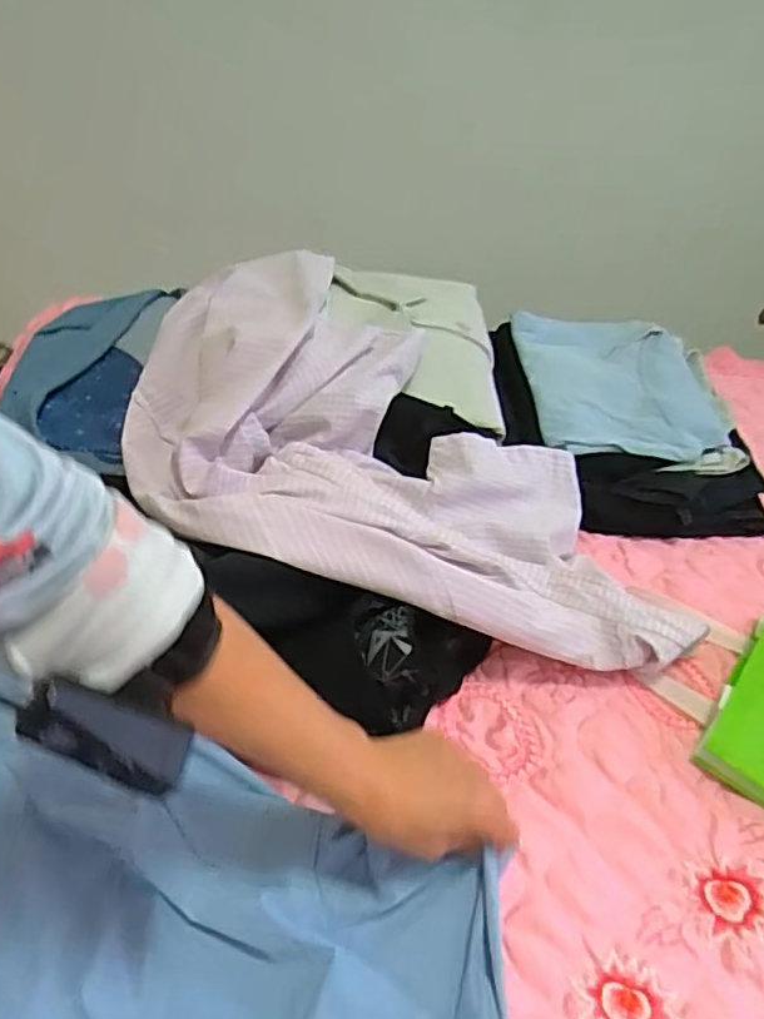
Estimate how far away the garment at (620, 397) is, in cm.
90.1
